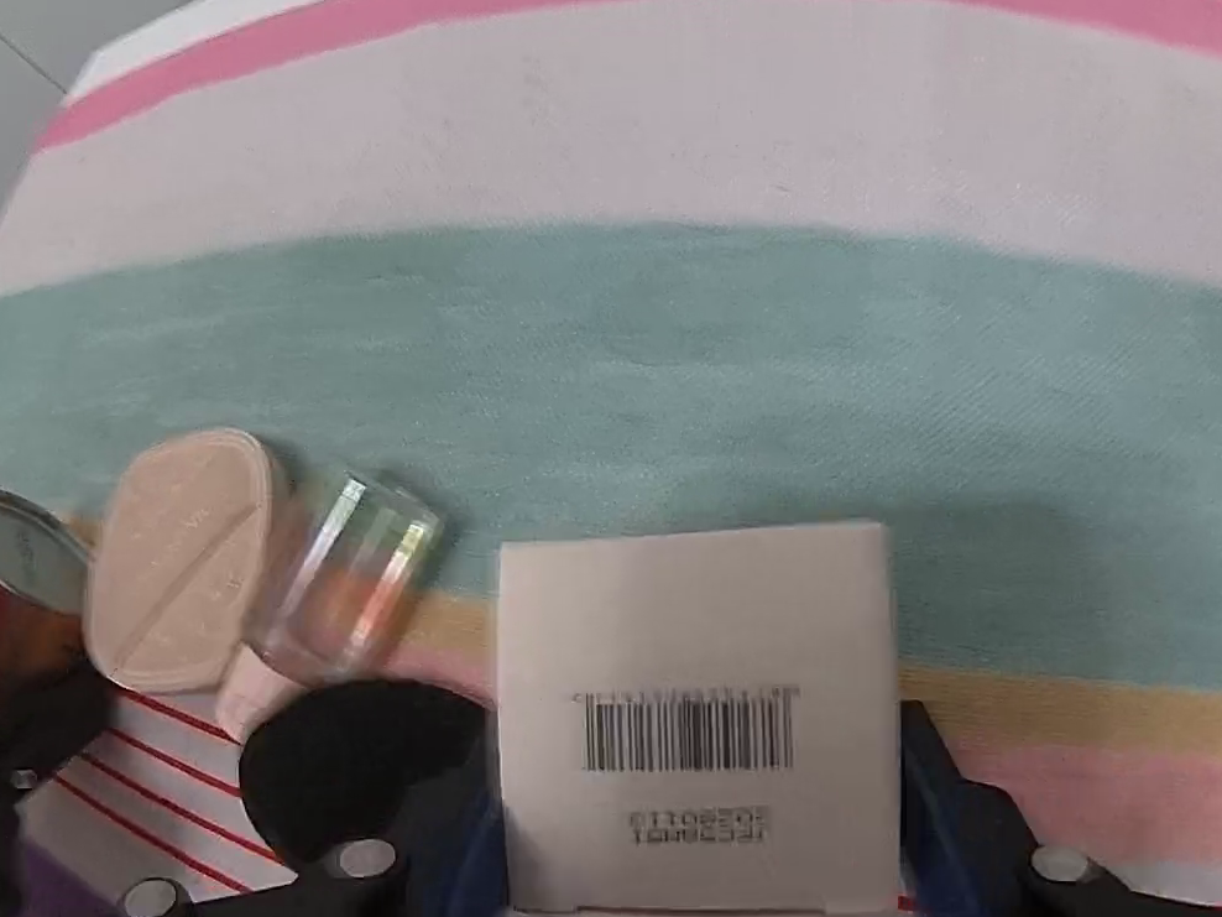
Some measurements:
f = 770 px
Could you estimate how far the striped cloth is from the camera, in mm? -> 138
Need to know how long the barcode at [724, 729] is before moving on. (in mm) -> 26
